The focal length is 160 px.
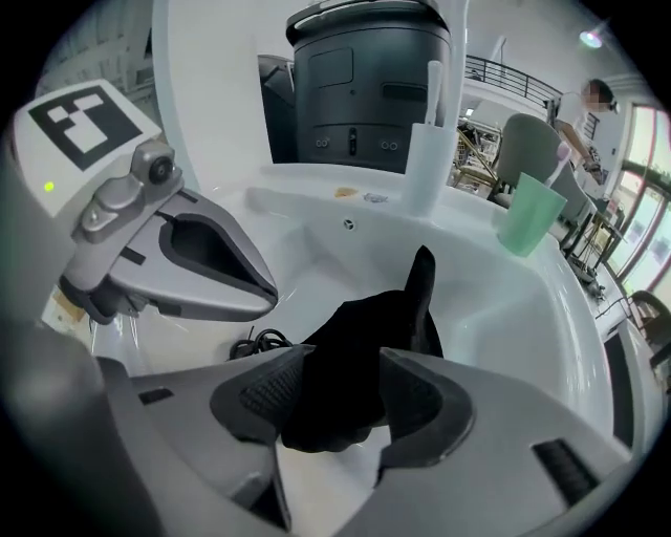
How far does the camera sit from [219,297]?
0.08m

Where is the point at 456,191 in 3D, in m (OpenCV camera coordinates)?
(0.188, -0.123, 0.199)

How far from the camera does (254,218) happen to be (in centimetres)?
31.0

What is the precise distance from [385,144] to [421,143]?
33.9cm

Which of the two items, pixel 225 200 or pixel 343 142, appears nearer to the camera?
pixel 225 200

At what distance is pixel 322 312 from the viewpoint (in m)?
0.27

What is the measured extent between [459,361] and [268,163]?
647 millimetres

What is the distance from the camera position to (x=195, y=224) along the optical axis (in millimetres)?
87

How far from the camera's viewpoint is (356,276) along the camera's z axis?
289mm

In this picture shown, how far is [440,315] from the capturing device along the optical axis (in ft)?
0.75

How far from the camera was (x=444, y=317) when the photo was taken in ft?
0.74

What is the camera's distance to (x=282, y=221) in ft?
0.98

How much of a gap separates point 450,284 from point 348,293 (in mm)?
170

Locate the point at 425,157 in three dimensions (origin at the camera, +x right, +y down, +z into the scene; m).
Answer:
(0.100, -0.126, 0.144)

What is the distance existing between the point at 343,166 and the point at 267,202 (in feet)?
0.58

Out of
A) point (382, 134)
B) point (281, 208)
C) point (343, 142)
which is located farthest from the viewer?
point (343, 142)

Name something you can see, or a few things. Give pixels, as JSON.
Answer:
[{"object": "green cup", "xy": [529, 215]}, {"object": "cord", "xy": [257, 341]}, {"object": "dark grey machine", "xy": [367, 85]}, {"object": "black cloth bag", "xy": [367, 358]}]

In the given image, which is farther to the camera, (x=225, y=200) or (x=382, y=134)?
(x=382, y=134)
